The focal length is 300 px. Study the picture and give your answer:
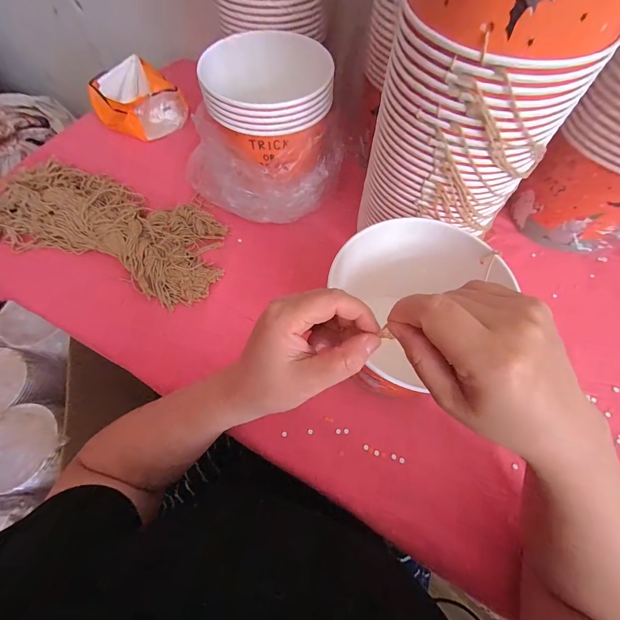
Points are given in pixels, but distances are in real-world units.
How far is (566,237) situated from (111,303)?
76.9 centimetres

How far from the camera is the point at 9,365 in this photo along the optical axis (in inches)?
27.72

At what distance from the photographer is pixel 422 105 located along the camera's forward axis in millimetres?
242

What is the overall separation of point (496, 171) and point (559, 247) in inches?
10.17

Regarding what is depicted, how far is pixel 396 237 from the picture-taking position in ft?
0.95

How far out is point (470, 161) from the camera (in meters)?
0.26

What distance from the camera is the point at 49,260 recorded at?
1.648 feet

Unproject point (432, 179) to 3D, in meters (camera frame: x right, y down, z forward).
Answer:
(0.116, -0.123, 0.283)

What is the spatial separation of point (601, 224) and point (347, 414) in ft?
1.31

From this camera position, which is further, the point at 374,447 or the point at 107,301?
the point at 107,301

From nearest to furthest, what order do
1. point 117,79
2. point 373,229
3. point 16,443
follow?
point 373,229 → point 117,79 → point 16,443

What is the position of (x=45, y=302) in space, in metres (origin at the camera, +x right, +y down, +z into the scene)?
(-0.459, -0.013, 0.519)

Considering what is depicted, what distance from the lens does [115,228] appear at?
1.356 feet

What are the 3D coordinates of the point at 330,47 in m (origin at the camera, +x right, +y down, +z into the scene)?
(0.031, -0.400, 0.456)

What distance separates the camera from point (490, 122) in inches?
8.84

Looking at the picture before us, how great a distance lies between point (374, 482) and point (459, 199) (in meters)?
0.30

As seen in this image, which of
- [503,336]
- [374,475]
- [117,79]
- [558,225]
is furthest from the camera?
[117,79]

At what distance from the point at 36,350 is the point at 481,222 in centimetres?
91.7

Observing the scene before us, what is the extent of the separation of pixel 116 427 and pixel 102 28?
1.09 metres

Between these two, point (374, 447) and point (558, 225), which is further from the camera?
point (558, 225)

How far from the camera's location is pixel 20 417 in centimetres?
61.2

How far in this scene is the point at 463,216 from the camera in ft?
1.02

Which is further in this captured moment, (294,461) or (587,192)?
(587,192)
